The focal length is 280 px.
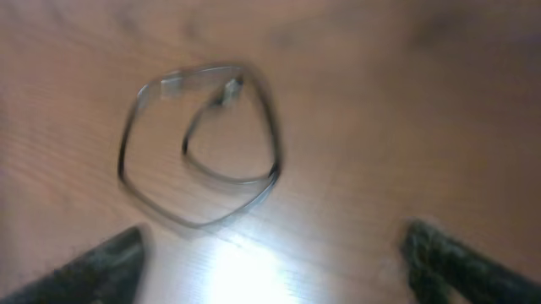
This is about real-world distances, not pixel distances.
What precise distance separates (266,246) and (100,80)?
28.1 centimetres

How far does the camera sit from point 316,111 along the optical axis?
0.901ft

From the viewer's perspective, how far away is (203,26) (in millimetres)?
299

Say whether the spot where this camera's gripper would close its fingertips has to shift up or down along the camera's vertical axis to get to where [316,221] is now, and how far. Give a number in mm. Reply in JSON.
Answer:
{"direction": "down", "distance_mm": 37}

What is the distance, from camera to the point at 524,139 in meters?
0.234

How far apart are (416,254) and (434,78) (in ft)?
0.704

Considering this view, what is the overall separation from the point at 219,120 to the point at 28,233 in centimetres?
32.0

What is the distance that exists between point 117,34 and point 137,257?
12.74 inches

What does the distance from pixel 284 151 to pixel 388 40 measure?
0.145 metres

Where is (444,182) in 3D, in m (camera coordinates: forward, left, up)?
(0.250, -0.162, -0.029)

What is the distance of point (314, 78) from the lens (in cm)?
27.4

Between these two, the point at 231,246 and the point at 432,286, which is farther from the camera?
the point at 231,246

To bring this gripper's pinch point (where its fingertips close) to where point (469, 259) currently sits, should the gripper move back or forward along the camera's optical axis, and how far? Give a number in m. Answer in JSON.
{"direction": "back", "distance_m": 0.024}

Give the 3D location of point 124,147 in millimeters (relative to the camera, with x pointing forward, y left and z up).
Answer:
(329, 173, 4)

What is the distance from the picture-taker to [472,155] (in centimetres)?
24.4

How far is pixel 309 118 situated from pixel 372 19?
11.0cm

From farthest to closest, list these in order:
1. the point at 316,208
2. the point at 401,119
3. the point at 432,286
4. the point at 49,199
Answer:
1. the point at 49,199
2. the point at 316,208
3. the point at 401,119
4. the point at 432,286

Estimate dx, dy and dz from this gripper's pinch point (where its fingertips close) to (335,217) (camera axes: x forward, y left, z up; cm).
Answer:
(18.0, -6.7, -3.2)

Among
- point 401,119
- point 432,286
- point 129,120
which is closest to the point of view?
point 432,286

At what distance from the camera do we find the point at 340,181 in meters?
0.272

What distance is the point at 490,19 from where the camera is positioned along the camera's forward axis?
23.7cm

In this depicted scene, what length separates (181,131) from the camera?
311mm

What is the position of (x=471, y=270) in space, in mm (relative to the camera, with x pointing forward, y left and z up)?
(67, -50, -29)

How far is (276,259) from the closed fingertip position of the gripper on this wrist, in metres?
0.211

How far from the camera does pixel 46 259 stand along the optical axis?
0.366 meters

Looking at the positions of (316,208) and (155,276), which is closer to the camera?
(316,208)

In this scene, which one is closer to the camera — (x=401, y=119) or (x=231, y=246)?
(x=401, y=119)
